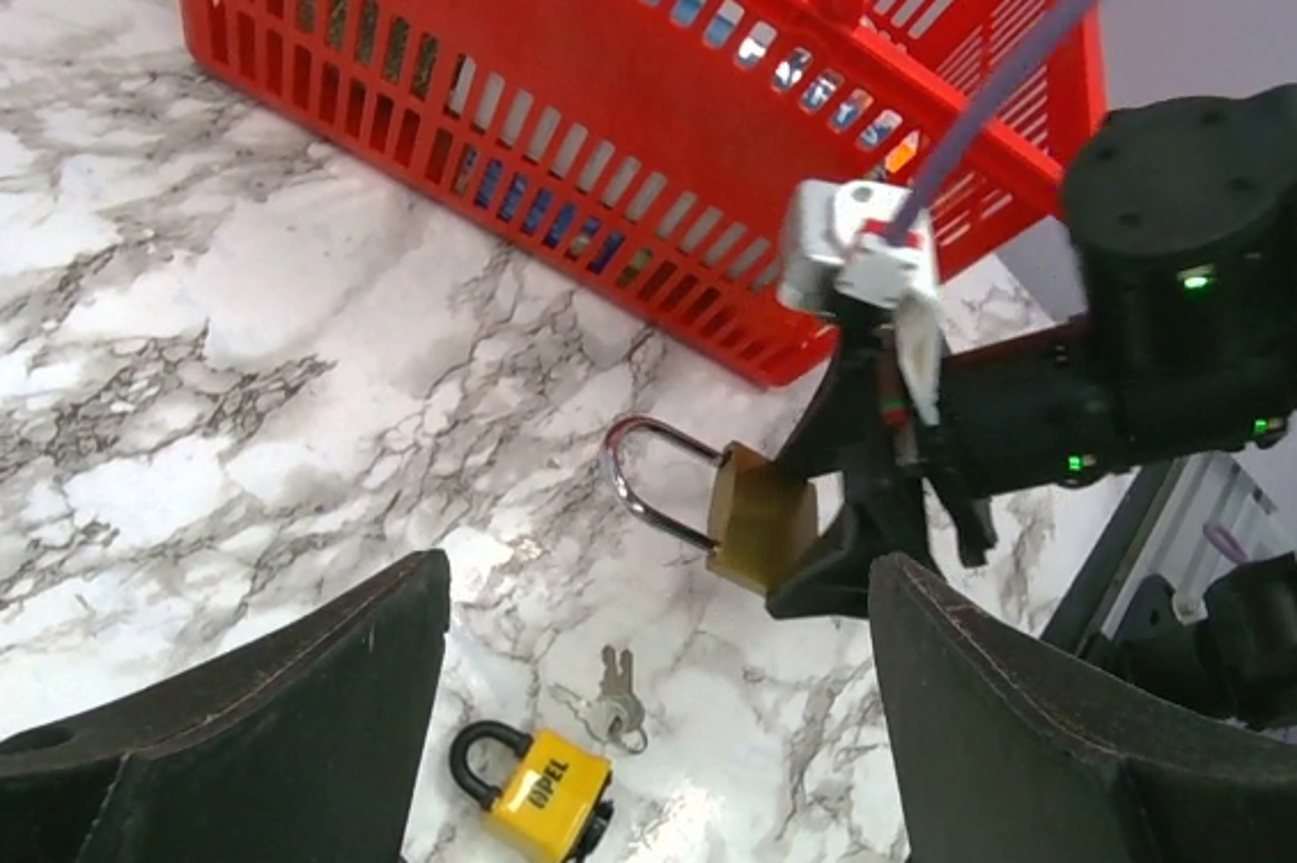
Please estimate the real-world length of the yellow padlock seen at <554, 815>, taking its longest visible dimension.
~7 cm
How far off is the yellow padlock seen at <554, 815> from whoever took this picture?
~36 cm
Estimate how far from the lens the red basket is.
~41 cm
